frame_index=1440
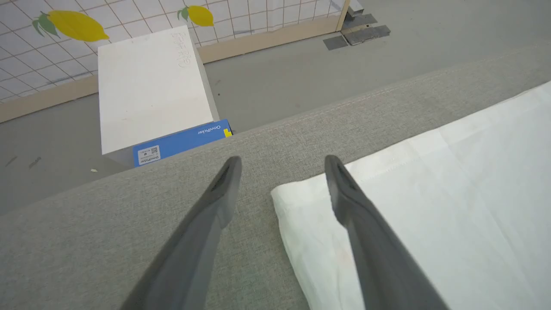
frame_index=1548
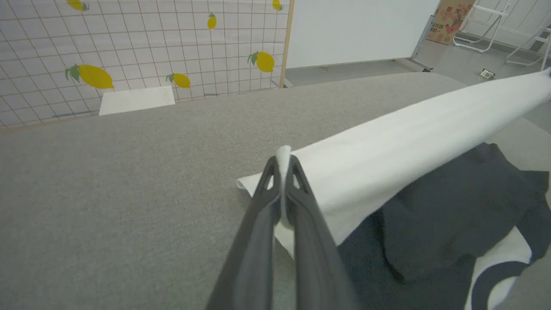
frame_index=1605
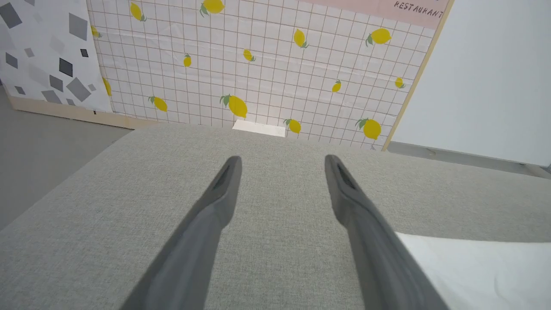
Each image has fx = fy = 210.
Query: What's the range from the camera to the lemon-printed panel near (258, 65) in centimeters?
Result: I'd say 82 centimetres.
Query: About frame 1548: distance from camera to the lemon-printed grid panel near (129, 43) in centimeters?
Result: Roughly 65 centimetres.
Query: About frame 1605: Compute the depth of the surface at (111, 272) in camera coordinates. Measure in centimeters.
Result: Roughly 18 centimetres.
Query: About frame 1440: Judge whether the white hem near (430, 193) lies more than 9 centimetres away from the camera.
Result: yes
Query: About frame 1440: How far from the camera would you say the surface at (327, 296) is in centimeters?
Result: Close to 14 centimetres.
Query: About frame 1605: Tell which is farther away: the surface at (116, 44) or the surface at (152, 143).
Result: The surface at (116, 44) is the more distant one.
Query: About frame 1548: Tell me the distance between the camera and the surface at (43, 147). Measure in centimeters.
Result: 26 centimetres or so.
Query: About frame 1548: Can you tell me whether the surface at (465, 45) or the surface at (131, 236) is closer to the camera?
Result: The surface at (131, 236) is closer to the camera.
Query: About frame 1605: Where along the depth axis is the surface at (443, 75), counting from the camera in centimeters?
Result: Somewhere near 96 centimetres.
